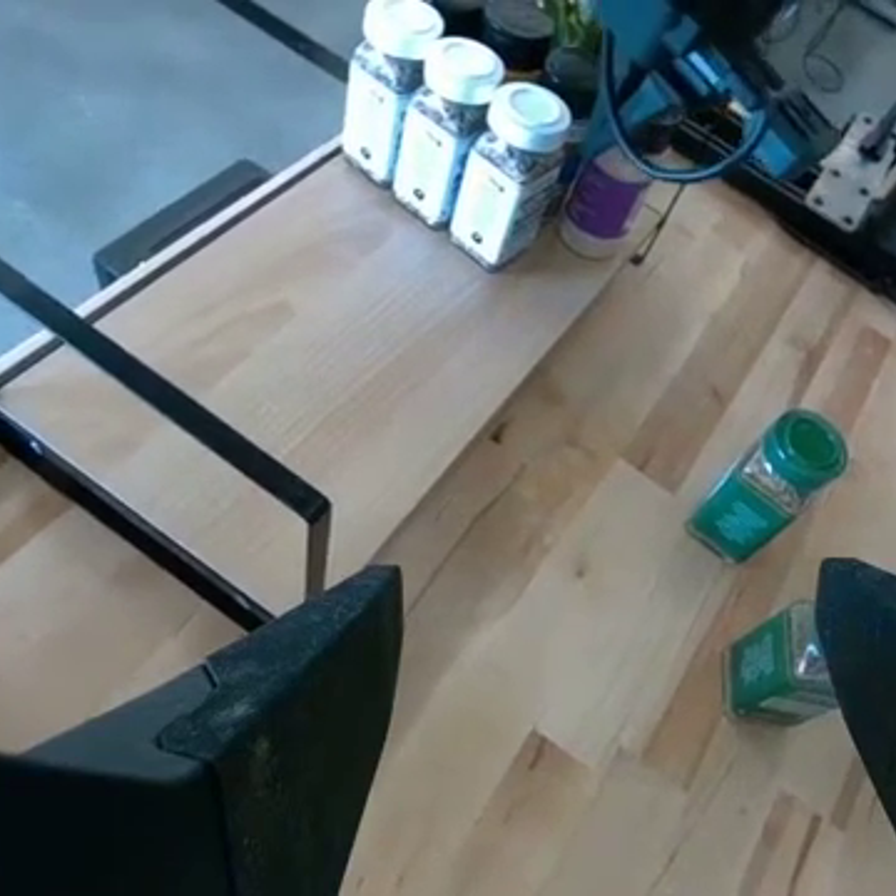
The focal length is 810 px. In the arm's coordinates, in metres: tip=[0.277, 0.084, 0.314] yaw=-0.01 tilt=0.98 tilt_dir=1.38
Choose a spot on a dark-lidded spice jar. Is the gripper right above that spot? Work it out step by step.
Dark-lidded spice jar: pixel (797, 459)
Where the gripper would land: (370, 886)
Error right in the image ≈ 0.191 m
Error up in the image ≈ 0.196 m
Image right, in the arm's axes = (cos(yaw), sin(yaw)) = (cos(-0.01), sin(-0.01)) = (1.000, -0.010)
Image up, in the arm's axes = (-sin(yaw), cos(yaw)) = (0.010, 1.000)
Move = error right · image right + error up · image up = 0.191 · (1.000, -0.010) + 0.196 · (0.010, 1.000) = (0.193, 0.194) m
New position = tip + move = (0.277, 0.084) + (0.193, 0.194) = (0.470, 0.278) m
Distance to move = √(0.193² + 0.194²) = 0.274 m
Lined up (within 0.02 m)? 0.274 ≥ 0.02, so no
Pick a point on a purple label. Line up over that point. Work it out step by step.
Purple label: pixel (603, 202)
Where the gripper would land: (370, 886)
Error right in the image ≈ 0.094 m
Error up in the image ≈ 0.379 m
Image right, in the arm's axes = (cos(yaw), sin(yaw)) = (cos(-0.01), sin(-0.01)) = (1.000, -0.010)
Image up, in the arm's axes = (-sin(yaw), cos(yaw)) = (0.010, 1.000)
Move = error right · image right + error up · image up = 0.094 · (1.000, -0.010) + 0.379 · (0.010, 1.000) = (0.098, 0.378) m
New position = tip + move = (0.277, 0.084) + (0.098, 0.378) = (0.375, 0.462) m
Distance to move = √(0.098² + 0.378²) = 0.390 m
Lined up to begin with (within 0.02 m)? 0.390 ≥ 0.02, so no
